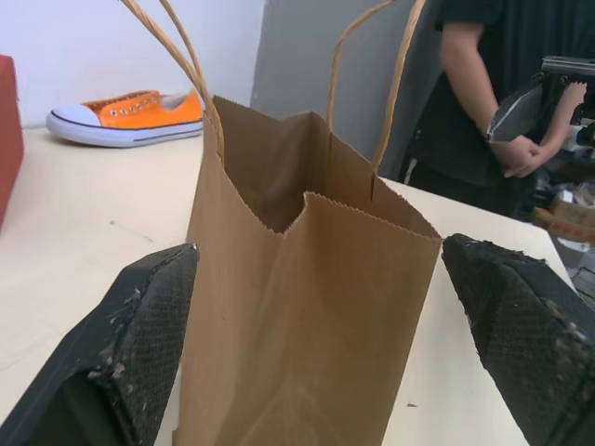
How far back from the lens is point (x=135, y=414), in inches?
2.5in

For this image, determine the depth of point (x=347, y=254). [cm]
11.4cm

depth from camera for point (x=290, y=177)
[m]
0.266m

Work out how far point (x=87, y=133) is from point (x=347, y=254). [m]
0.514m

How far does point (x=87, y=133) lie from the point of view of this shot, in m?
0.503m

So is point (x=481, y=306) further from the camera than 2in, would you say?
yes

